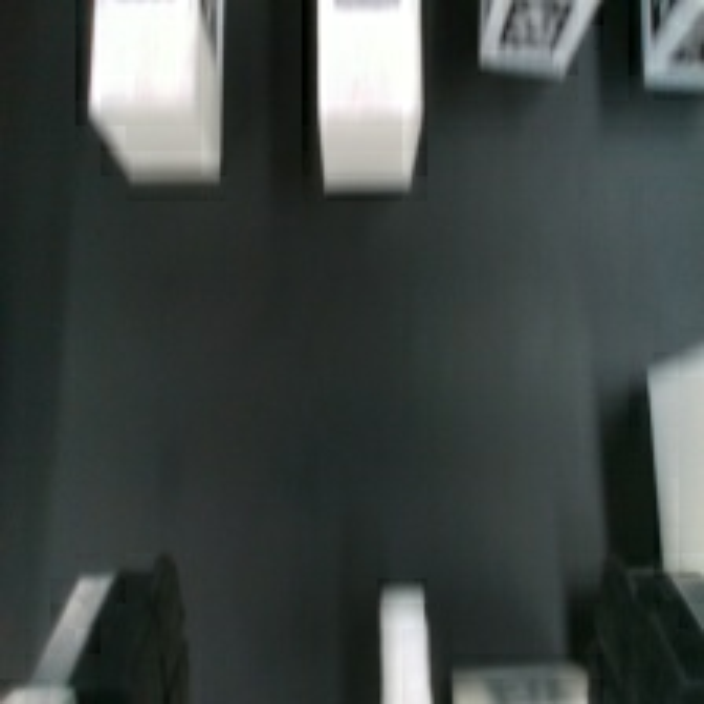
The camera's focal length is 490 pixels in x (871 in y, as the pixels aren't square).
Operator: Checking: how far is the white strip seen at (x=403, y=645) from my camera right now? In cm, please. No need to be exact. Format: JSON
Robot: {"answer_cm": 14}
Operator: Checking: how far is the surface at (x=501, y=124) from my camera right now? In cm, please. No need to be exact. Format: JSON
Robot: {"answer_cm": 18}
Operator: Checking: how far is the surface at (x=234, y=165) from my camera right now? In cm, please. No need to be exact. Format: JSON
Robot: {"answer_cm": 17}
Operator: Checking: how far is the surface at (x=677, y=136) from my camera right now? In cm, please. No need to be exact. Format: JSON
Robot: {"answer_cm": 18}
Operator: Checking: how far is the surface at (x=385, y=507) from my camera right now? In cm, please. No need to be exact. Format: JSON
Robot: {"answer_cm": 16}
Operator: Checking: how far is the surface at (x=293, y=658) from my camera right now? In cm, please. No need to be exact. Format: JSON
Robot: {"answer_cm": 16}
